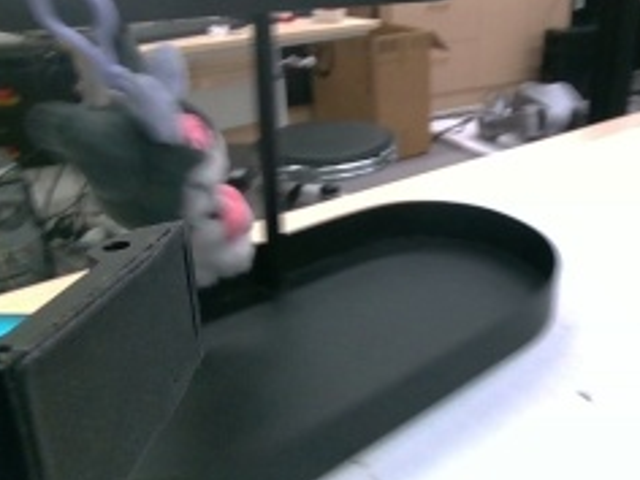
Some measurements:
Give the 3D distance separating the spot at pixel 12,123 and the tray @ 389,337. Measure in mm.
The real-world distance between the spot at pixel 12,123 and the tray @ 389,337 is approximately 2611 mm.

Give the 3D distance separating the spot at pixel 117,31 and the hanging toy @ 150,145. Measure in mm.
The real-world distance between the spot at pixel 117,31 and the hanging toy @ 150,145 is approximately 50 mm.

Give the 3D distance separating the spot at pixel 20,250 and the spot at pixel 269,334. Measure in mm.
The real-world distance between the spot at pixel 20,250 and the spot at pixel 269,334 is approximately 1418 mm.

